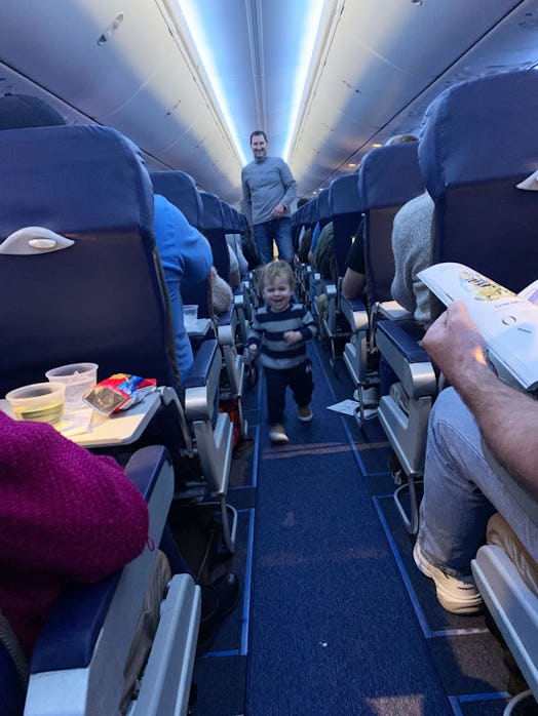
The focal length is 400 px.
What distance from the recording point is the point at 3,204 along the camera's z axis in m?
1.13

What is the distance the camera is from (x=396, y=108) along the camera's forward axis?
593cm

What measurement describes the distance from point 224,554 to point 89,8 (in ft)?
12.9

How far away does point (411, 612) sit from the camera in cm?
143

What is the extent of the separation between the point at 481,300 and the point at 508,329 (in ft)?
0.48

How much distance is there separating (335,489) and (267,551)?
20.5 inches

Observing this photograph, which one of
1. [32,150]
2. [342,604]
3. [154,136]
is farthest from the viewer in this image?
[154,136]

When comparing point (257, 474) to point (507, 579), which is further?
point (257, 474)

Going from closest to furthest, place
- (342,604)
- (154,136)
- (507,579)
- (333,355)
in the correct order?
(507,579), (342,604), (333,355), (154,136)

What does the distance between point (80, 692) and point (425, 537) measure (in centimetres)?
111

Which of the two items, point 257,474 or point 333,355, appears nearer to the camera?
point 257,474

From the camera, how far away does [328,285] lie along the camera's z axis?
11.7 feet

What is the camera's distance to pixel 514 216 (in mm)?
1289

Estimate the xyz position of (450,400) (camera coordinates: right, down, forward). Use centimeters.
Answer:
(52, 12, 114)

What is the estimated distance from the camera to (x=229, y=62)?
6211 mm

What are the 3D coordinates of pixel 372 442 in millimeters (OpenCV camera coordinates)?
(648, 532, 2480)

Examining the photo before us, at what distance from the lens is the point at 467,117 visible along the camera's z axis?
3.97ft

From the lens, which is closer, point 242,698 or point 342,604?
point 242,698

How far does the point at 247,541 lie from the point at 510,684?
1071mm

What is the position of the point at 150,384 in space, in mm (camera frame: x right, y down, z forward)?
(-359, 79, 1196)

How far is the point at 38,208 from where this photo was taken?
114cm

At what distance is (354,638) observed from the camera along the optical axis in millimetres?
1373

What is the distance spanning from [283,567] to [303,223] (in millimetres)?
6047
